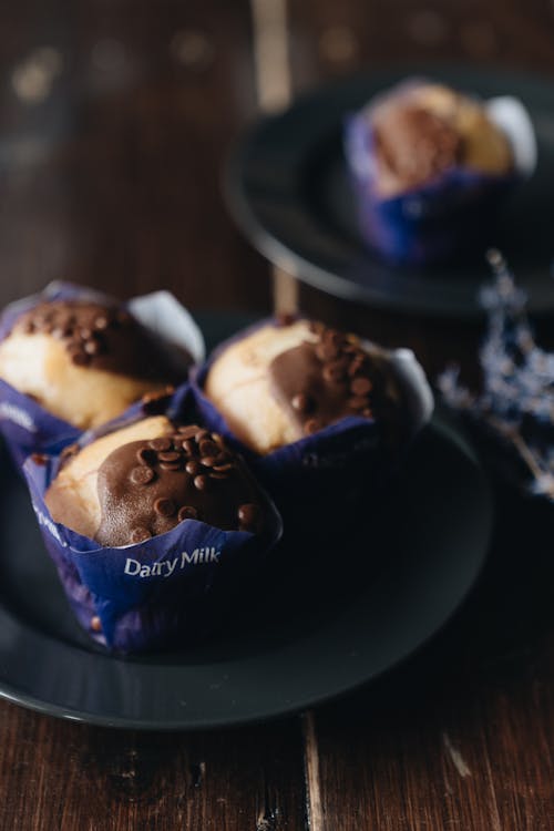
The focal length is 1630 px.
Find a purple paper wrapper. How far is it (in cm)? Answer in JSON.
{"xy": [152, 571], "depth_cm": 50.4}
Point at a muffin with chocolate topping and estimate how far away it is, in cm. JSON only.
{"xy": [152, 531], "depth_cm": 49.9}
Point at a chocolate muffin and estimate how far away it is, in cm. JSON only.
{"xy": [153, 484], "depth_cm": 50.7}
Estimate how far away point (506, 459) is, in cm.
61.9
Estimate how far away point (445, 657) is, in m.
0.540
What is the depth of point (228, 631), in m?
0.529
